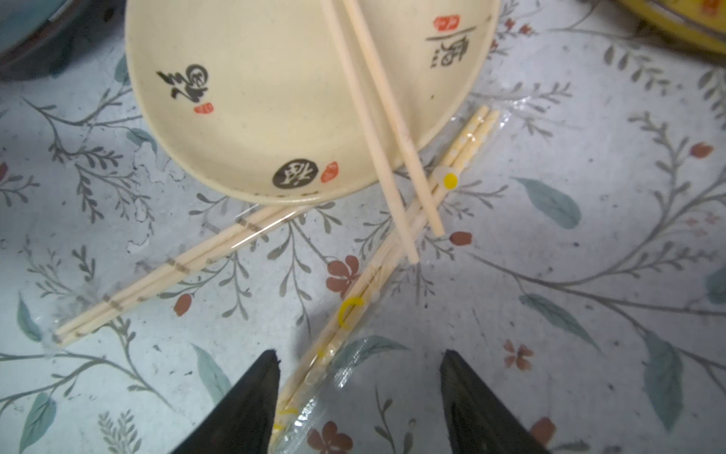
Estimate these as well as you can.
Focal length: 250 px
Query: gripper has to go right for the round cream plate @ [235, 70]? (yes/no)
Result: no
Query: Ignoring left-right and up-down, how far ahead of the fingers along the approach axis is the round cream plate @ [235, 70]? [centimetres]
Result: 7.1 centimetres
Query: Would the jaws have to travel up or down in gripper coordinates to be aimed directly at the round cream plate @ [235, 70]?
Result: up
